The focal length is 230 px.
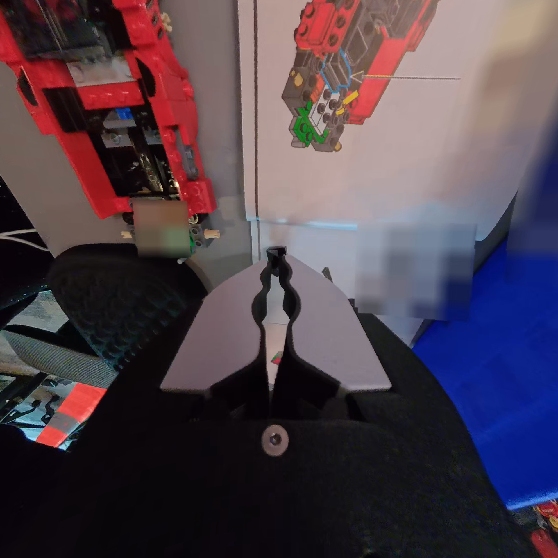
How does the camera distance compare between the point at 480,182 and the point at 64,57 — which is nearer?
the point at 64,57

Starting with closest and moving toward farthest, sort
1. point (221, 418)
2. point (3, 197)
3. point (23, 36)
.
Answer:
point (221, 418) < point (23, 36) < point (3, 197)

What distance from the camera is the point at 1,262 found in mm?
180

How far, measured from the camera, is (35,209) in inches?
6.31

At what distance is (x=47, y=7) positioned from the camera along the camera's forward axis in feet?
0.254

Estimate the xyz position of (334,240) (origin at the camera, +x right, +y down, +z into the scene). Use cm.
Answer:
(3.4, -2.4, 14.4)

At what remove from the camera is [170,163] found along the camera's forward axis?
4.17 inches

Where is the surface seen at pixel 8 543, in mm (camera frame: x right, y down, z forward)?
(-181, 177, 156)

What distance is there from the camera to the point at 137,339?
7.93 inches

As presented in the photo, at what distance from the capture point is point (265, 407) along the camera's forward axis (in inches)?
7.95

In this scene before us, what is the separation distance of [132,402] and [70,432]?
5.983 ft

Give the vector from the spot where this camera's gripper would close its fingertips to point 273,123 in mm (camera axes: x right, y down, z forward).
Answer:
(-2, -65, -32)

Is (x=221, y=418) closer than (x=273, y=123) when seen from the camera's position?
Yes

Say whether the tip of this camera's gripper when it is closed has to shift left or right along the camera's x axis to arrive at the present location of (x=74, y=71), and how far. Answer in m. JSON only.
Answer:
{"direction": "left", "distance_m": 0.085}

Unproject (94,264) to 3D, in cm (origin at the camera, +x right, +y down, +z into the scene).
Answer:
(-12.7, -1.0, 16.2)

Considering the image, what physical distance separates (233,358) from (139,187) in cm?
12.6

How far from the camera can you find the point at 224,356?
72 millimetres

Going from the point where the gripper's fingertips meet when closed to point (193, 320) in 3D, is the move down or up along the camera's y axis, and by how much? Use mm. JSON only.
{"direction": "down", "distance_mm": 25}

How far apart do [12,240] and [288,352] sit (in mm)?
233

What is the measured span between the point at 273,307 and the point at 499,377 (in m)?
0.133

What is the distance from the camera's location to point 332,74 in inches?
3.87

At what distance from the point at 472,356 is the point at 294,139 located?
0.147 metres

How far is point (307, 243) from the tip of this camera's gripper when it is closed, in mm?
23

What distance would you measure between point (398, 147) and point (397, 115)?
0.013 metres

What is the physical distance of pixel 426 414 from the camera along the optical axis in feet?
0.189

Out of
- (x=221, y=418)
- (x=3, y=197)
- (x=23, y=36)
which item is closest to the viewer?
(x=221, y=418)
